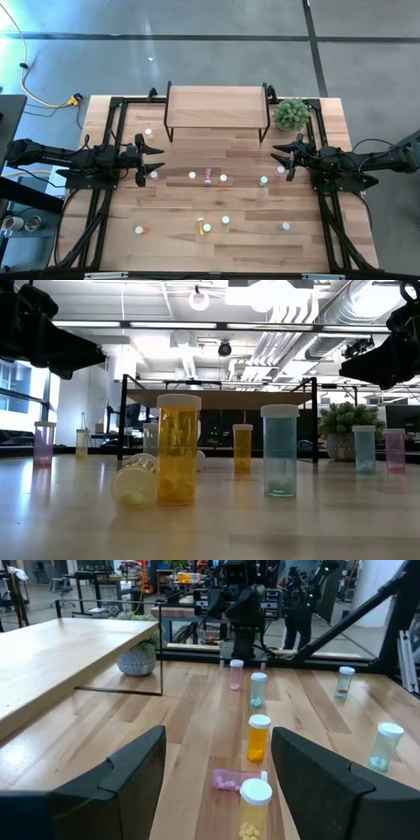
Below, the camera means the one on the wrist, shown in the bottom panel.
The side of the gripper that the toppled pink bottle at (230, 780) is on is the right.
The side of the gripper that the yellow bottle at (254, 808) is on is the right.
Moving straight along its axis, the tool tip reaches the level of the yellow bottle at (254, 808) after 8.8 cm.
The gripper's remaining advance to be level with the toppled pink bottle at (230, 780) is 17.3 cm.
